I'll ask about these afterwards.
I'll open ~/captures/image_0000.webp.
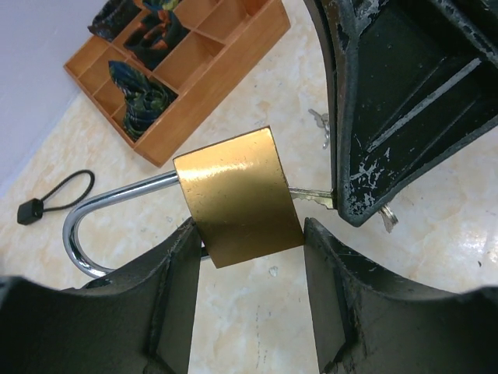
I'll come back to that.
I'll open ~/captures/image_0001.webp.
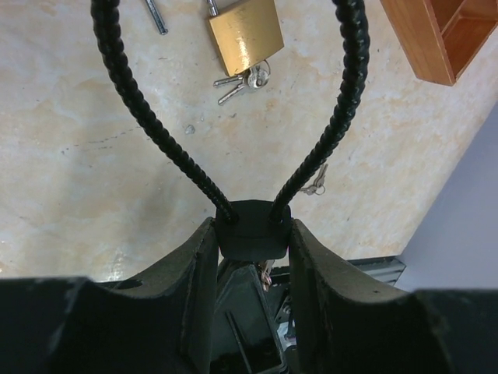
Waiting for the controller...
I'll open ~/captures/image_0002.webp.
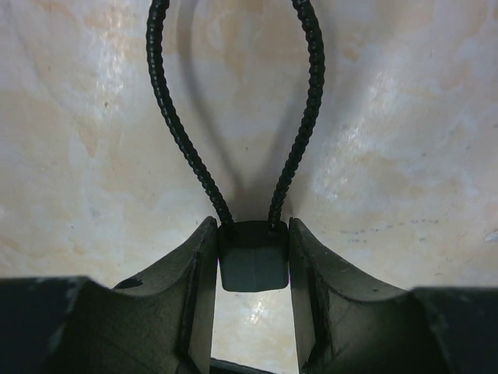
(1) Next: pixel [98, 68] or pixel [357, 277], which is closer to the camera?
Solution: Pixel [357, 277].
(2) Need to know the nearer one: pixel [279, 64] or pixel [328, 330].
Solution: Pixel [328, 330].
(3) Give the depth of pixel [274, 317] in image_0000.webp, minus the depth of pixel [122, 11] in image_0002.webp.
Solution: 14.5 centimetres.
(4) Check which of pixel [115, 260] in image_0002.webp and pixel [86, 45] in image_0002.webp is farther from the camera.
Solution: Pixel [115, 260] in image_0002.webp.
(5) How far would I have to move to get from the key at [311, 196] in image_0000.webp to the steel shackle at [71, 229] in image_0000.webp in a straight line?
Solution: 11.7 centimetres.
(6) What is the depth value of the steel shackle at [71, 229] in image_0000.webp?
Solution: 14.6 centimetres.
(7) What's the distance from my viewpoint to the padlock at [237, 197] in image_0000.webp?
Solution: 13.1 centimetres.
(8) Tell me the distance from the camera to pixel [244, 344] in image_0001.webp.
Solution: 19.1 centimetres.
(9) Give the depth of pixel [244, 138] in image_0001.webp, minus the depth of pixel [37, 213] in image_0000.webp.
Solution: -15.8 centimetres.
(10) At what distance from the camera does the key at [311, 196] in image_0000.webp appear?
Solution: 14.3 centimetres.
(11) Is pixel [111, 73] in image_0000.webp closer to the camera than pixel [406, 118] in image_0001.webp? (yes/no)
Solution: Yes.
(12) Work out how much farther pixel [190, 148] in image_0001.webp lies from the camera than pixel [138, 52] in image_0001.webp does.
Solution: 5.9 centimetres.
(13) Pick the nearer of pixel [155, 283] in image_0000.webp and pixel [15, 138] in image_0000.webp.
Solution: Pixel [155, 283] in image_0000.webp.
